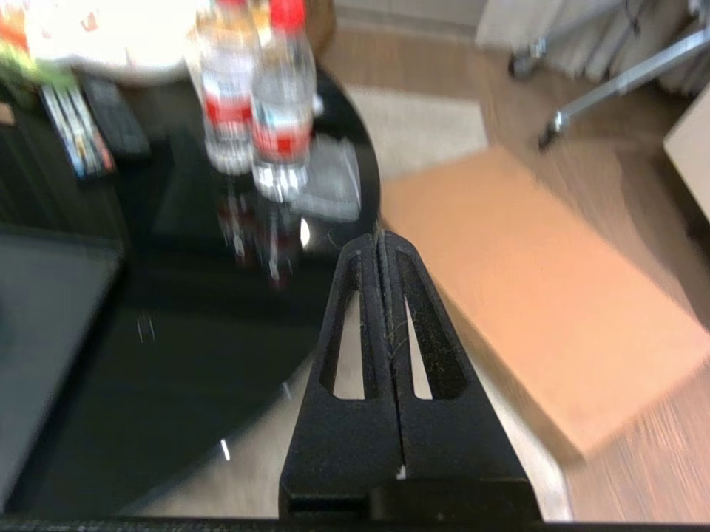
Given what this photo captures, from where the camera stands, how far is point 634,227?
132.5 centimetres

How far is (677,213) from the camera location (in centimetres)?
138.6

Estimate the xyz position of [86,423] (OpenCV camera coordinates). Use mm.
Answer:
(-216, 126, 370)

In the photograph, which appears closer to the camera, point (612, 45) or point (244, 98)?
point (244, 98)

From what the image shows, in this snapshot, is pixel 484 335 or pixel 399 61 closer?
pixel 484 335

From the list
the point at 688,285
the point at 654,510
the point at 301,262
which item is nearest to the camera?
the point at 301,262

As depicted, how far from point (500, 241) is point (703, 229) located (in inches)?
27.80

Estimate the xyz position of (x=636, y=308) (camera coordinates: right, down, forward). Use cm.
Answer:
(59.9, 9.1, 102.8)

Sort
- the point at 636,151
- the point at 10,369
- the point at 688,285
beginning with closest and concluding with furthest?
the point at 10,369
the point at 688,285
the point at 636,151

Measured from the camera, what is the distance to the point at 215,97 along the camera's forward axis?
51.3 centimetres

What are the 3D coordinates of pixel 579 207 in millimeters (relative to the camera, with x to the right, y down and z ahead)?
(623, -162, 1342)

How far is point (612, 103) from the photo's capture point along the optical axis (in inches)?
66.70

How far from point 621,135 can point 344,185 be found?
138.2 centimetres

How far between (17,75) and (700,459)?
1.282 meters

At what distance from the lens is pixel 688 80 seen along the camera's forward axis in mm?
1627

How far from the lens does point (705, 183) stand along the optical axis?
4.310 ft

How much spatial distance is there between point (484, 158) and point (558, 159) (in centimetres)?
34.1

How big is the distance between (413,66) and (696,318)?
1148mm

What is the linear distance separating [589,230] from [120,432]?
1.103 m

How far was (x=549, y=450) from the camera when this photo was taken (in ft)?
2.842

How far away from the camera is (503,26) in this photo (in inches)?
68.33

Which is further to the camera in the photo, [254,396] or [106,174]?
[106,174]

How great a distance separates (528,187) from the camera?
1.217 m
